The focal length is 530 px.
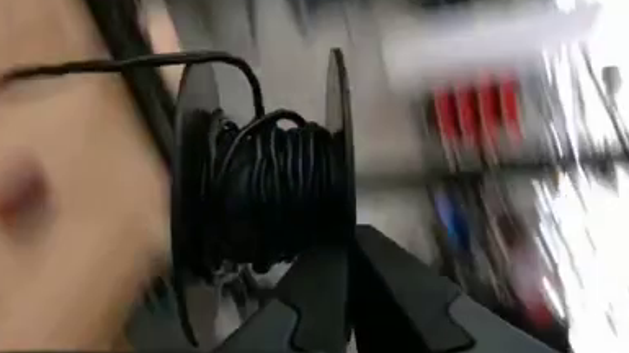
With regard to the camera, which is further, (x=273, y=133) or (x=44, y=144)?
(x=44, y=144)

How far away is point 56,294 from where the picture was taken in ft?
1.965

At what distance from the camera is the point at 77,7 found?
67.0 centimetres

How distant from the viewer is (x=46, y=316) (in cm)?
58.2

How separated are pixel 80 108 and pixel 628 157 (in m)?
0.686

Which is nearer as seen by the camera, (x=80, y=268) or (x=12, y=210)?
(x=12, y=210)

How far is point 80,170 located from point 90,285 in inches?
5.62

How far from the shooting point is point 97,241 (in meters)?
0.669

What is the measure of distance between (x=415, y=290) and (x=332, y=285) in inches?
0.46

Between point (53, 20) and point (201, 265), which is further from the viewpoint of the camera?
point (53, 20)

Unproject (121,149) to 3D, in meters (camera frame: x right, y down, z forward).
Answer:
(-0.271, -0.038, 0.730)

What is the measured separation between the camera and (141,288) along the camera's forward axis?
2.433ft

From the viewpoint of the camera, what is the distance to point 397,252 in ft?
0.292

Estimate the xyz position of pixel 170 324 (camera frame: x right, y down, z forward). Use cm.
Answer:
(-21.6, 22.1, 79.2)

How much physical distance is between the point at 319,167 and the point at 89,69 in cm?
65.2

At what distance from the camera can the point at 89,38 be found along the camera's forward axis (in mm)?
685

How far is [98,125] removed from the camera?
691 millimetres

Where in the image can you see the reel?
(337, 237)
